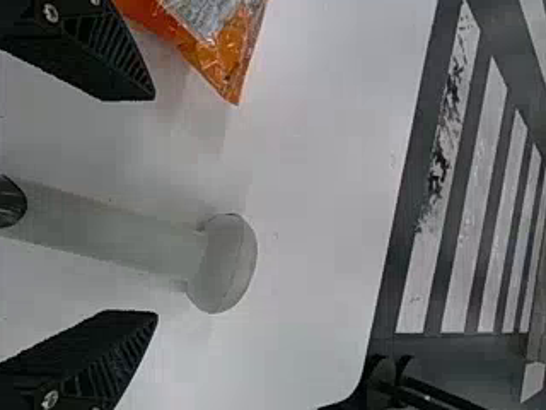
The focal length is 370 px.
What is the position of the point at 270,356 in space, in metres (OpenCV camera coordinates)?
(-0.002, 0.147, 0.360)

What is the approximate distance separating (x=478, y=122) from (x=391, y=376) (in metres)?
2.02

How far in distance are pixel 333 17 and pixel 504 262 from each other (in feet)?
13.61

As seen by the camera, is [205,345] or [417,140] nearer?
[205,345]

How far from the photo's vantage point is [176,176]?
27.5cm

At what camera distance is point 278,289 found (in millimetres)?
359

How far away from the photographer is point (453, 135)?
2494mm

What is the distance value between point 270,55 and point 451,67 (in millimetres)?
2491

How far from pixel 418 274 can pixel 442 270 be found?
0.39m

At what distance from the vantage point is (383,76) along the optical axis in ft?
1.50

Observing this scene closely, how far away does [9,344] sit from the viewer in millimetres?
213

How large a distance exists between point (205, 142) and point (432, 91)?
7.454 feet

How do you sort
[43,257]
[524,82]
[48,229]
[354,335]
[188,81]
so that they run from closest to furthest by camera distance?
[48,229]
[43,257]
[188,81]
[354,335]
[524,82]

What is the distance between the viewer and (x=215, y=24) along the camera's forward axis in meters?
0.22

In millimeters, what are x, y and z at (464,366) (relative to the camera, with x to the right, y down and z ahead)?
(1678, 1413, 3140)

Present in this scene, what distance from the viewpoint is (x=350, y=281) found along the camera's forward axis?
17.54 inches

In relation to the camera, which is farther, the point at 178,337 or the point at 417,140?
the point at 417,140

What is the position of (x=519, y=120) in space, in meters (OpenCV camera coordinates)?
(2.536, -0.870, 3.653)

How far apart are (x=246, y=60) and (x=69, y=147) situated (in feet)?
0.41

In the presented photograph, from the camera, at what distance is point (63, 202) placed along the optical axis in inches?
7.44

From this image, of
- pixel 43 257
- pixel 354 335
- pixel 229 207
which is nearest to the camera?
pixel 43 257

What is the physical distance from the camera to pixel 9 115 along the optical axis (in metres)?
0.20

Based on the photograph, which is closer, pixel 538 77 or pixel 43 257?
pixel 43 257
